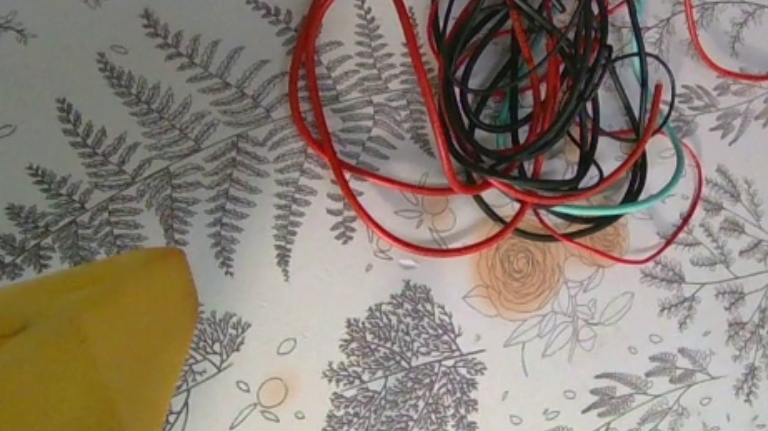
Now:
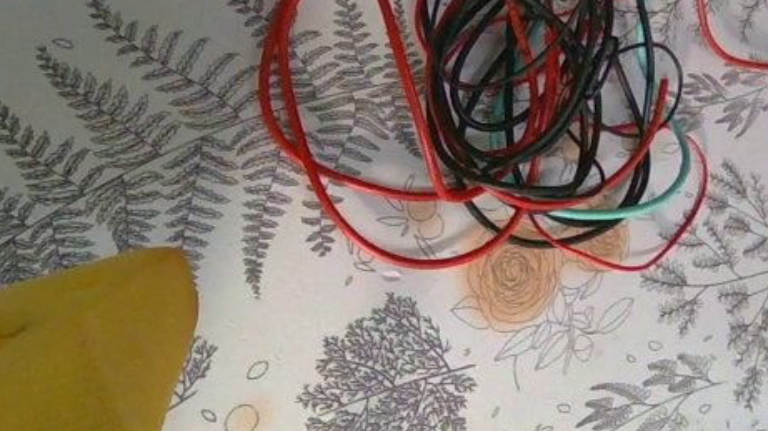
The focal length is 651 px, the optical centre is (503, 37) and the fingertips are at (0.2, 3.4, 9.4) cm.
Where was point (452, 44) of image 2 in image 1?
[461, 53]
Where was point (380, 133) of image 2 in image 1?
[397, 133]
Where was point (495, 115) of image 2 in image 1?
[501, 118]
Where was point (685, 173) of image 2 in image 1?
[681, 175]
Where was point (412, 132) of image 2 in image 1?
[425, 133]
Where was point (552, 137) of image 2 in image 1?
[553, 137]
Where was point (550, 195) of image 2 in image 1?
[552, 189]
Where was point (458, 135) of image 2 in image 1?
[468, 135]
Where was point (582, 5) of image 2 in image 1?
[578, 18]
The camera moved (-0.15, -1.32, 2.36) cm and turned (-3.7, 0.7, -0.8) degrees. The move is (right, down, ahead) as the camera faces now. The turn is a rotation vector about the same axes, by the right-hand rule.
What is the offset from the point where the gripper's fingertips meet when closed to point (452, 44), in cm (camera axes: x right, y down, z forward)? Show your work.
Same point in image 1: (461, 53)
Lens distortion: small
Corrected for the turn = (461, 53) rotated by (3.7, -0.7, 0.8) degrees = (453, 10)
Shift in y = 10 − 44 = -34 px
Pixels from centre = 10 − 37 = -27 px
Depth = (focal length × move down − pixels from centre × move ahead) ÷ shift = (651 × (-1.32) − (-27) × 2.36) ÷ (-34) = (-859.32 − (-63.72)) ÷ (-34) = -795.6 ÷ (-34) = 23.4 cm
Right of the camera = (x − centre x) × depth ÷ focal length = (452 − 503) × 23.4 ÷ 651 = -1.8 cm
Down from the camera = (y − centre y) × depth ÷ focal length = (44 − 37) × 23.4 ÷ 651 = 0.3 cm
From the fingertips = (right, down, depth) − fingertips = (-1.8, 0.3, 23.4) − (0.2, 3.4, 9.4) = (-2.0, -3.1, 14.0) cm
Is that point where the fingertips would close? no
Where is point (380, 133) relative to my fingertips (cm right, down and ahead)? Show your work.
Same point in image 1: (397, 133)
Lens distortion: small
Corrected for the turn = (397, 133) rotated by (3.7, -0.7, 0.8) degrees = (389, 89)
Shift in y = 89 − 133 = -44 px
Pixels from centre = 89 − 37 = 52 px
Depth = (focal length × move down − pixels from centre × move ahead) ÷ shift = (651 × (-1.32) − 52 × 2.36) ÷ (-44) = (-859.32 − 122.72) ÷ (-44) = -982.04 ÷ (-44) = 22.3 cm
Right of the camera = (x − centre x) × depth ÷ focal length = (380 − 503) × 22.3 ÷ 651 = -4.2 cm
Down from the camera = (y − centre y) × depth ÷ focal length = (133 − 37) × 22.3 ÷ 651 = 3.3 cm
From the fingertips = (right, down, depth) − fingertips = (-4.2, 3.3, 22.3) − (0.2, 3.4, 9.4) = (-4.4, -0.1, 12.9) cm
Is that point where the fingertips would close? no
